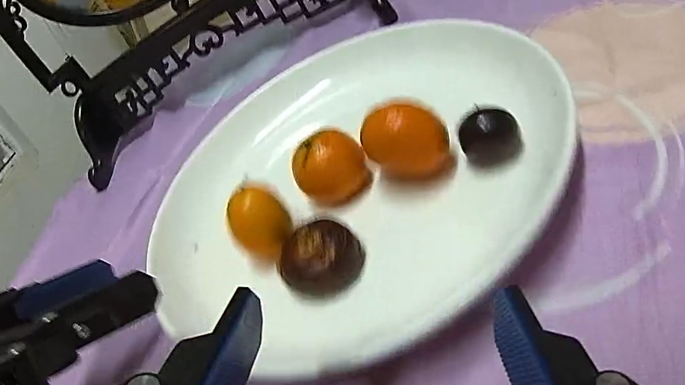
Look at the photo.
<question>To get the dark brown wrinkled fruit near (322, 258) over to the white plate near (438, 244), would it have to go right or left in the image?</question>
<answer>right</answer>
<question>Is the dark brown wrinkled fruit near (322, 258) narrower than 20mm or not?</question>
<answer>Nope.</answer>
